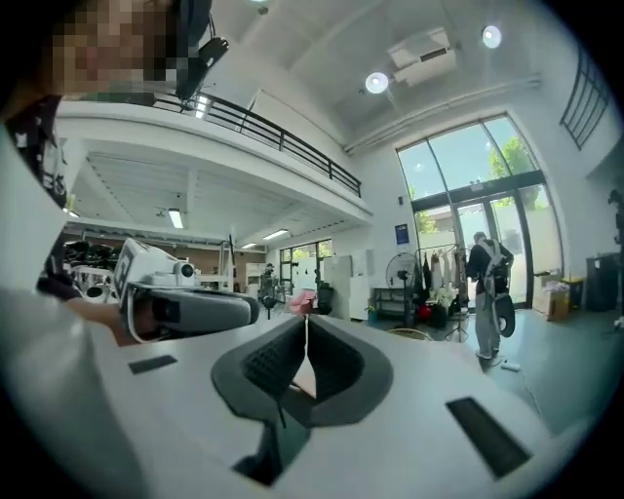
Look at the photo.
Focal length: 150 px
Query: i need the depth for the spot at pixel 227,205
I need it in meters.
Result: Somewhere near 2.779 m.
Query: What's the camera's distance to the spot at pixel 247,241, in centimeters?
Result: I'd say 479.5 cm.
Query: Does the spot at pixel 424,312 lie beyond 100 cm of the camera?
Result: Yes.
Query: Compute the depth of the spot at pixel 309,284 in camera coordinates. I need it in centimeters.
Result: That's 502.4 cm.
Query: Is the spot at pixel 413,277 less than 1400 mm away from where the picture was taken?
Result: No.
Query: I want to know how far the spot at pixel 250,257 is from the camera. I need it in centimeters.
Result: That's 530.9 cm.
